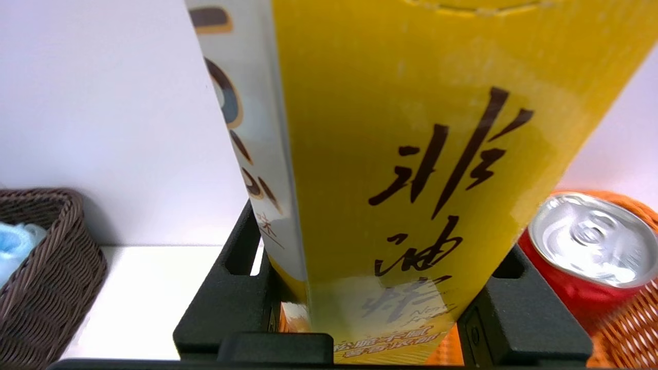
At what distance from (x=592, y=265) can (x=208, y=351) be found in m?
0.18

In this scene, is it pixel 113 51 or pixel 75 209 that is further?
pixel 75 209

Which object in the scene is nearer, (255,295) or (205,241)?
(255,295)

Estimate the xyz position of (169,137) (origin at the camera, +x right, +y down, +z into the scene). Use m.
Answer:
(-0.143, -0.045, 0.294)

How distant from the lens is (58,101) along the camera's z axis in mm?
279

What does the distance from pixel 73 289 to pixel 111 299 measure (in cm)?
4.0

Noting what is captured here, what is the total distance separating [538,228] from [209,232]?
1.074 ft

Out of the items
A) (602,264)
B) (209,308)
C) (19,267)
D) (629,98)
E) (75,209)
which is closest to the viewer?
(209,308)

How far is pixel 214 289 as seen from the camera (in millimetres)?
85

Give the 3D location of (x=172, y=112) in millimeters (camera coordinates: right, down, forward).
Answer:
(-132, -64, 276)

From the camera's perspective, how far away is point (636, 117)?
23.2 cm

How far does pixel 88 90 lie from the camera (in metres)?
0.27

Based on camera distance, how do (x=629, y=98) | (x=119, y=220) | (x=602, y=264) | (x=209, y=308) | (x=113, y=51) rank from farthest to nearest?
(x=119, y=220) > (x=113, y=51) > (x=629, y=98) > (x=602, y=264) > (x=209, y=308)

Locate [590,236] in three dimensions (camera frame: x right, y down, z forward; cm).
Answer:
(13.6, 2.5, 17.4)

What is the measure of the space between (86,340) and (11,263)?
0.340 feet

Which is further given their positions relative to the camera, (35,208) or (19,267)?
(35,208)

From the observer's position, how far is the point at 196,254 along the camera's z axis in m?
0.40

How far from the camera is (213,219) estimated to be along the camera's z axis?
0.37 metres

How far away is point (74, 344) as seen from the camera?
1.110 ft

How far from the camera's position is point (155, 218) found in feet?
1.24

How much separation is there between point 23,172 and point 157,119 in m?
0.18

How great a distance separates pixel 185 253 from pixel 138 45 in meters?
0.25

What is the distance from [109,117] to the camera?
0.29 metres
